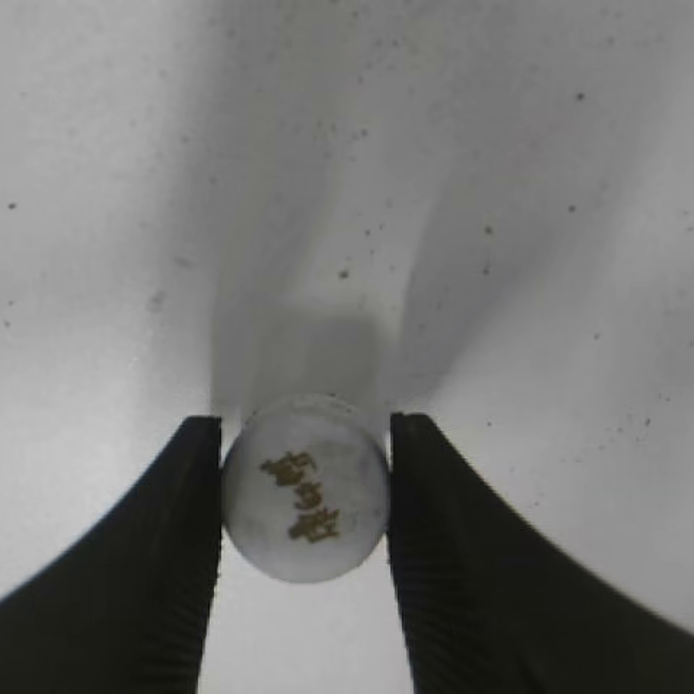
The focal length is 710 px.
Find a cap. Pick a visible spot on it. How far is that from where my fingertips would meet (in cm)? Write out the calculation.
Where the fingertips would meet: pixel (308, 469), depth ~ 12.1 cm
Cap: pixel (308, 490), depth ~ 11.5 cm
Ahead = object depth - fingertip depth = 11.5 - 12.1 = -0.6 cm
Right of the fingertips ~ 0.0 cm
Down from the fingertips ~ 0.2 cm
Distance = sqrt(ahead**2 + right**2 + down**2) = sqrt((-0.6)**2 + 0.0**2 + 0.2**2) = 0.6 cm
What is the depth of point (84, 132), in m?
0.109
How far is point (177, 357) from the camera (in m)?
0.123
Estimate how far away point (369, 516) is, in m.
0.116
